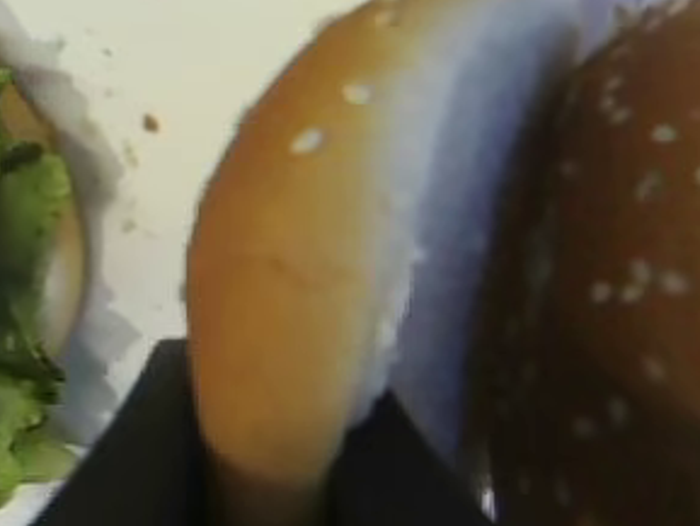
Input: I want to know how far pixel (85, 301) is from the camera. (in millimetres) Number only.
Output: 264
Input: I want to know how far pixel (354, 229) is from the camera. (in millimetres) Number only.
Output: 85
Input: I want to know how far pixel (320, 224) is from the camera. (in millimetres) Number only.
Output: 85
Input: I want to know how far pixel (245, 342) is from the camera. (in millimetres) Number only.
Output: 86
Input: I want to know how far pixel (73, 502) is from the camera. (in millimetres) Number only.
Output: 88
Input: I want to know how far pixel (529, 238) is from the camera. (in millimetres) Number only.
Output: 115
